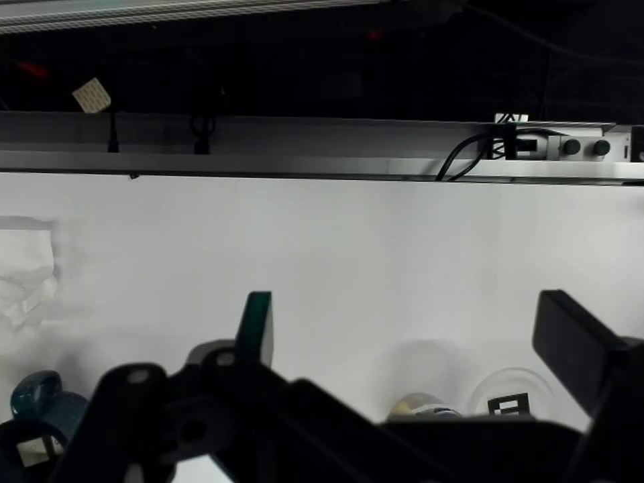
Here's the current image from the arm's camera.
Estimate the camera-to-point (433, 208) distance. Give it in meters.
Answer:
~0.617 m.
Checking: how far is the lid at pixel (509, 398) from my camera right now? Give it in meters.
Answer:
~0.645 m.
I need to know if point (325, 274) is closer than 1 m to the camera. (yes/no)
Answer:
Yes.
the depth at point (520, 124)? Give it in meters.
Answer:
~0.842 m.
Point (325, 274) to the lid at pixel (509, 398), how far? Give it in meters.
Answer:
~0.292 m.
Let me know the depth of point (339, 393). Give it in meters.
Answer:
~0.631 m.
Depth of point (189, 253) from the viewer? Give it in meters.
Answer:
~0.603 m.
